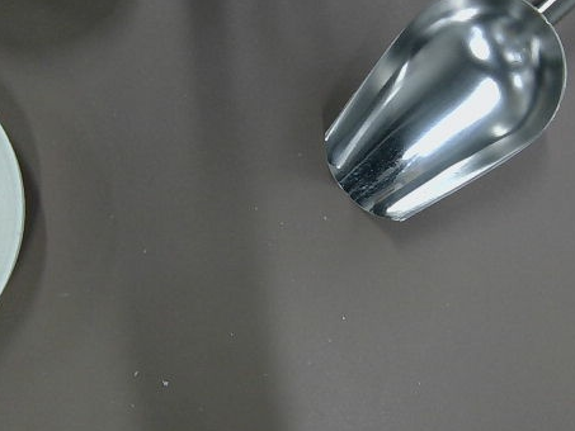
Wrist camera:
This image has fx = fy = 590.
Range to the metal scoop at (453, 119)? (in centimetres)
Close to 33.9 cm.
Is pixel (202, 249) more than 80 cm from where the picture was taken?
no
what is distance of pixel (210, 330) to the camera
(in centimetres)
It's about 37.5 cm away.
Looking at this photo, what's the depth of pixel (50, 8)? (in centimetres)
Looks like 38.2 cm.
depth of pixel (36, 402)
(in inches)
Pixel (36, 402) sits about 15.1 in away.
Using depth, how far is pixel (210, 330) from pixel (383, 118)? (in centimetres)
Estimated: 17.0 cm.
